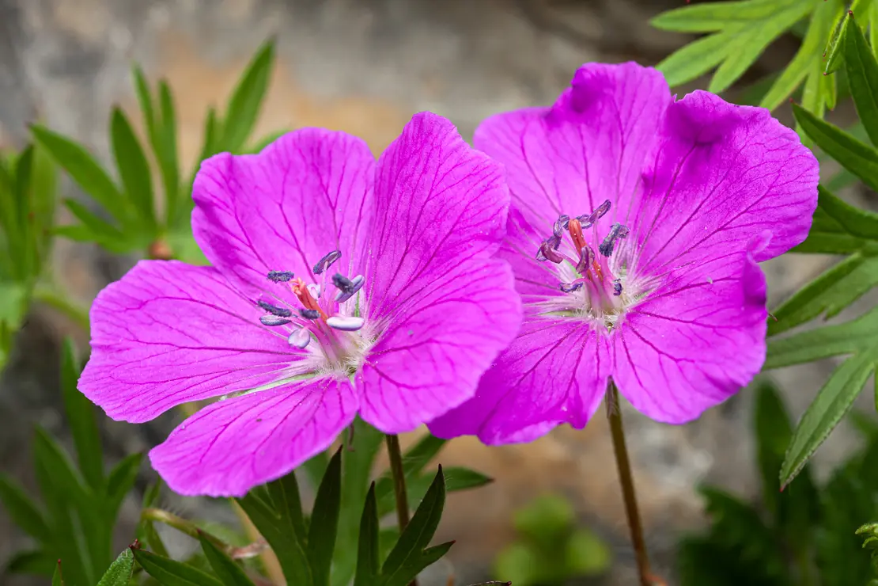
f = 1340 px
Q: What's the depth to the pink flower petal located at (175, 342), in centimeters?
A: 11.4 centimeters
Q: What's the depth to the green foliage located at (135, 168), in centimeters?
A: 16.0 centimeters
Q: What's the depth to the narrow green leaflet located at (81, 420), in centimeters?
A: 13.8 centimeters
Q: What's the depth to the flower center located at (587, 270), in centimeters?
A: 11.5 centimeters
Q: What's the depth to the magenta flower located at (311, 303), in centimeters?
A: 11.7 centimeters
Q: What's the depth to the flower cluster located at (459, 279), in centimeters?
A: 10.5 centimeters
